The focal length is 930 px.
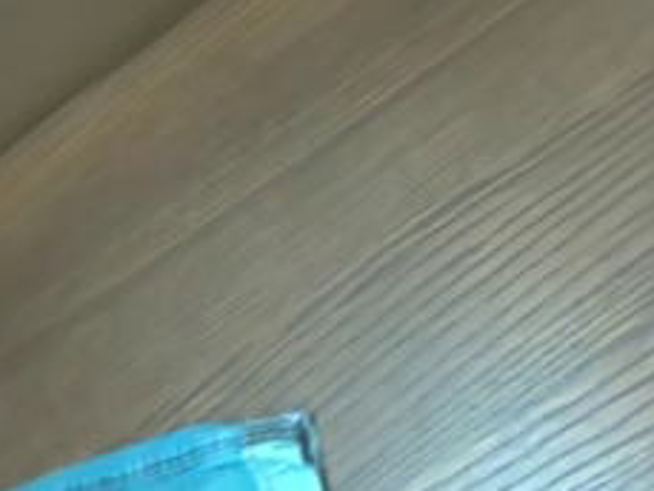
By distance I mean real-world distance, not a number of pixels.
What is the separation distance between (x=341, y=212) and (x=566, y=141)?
0.13 meters

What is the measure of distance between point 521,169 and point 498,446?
0.506 ft

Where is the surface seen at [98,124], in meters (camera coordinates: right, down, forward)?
(-0.163, -0.087, 0.651)

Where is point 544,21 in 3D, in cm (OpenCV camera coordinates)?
(12.9, -13.4, 55.5)

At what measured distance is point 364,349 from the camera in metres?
0.51

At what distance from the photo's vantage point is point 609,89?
0.52 m

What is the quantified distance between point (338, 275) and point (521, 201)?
0.360ft

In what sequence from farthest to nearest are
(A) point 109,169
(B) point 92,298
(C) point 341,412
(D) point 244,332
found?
(A) point 109,169 > (B) point 92,298 > (D) point 244,332 > (C) point 341,412

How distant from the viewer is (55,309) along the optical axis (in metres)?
0.59

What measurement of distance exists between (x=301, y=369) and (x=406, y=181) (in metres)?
0.12

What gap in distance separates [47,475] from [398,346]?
0.729ft

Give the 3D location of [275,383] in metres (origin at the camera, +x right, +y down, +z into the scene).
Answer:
(-0.029, 0.076, 0.517)

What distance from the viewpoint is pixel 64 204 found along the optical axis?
630 mm

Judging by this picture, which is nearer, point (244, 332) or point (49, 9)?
point (244, 332)

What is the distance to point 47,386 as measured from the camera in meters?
0.57

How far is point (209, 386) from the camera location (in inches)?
20.87

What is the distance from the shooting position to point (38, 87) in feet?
2.12

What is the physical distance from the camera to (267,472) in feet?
1.62

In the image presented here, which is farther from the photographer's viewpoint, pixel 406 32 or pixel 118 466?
pixel 406 32

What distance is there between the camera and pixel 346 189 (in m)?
0.55

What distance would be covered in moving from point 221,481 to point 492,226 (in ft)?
0.66

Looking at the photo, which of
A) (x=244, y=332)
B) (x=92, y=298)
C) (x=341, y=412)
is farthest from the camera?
(x=92, y=298)

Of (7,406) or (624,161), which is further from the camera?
(7,406)
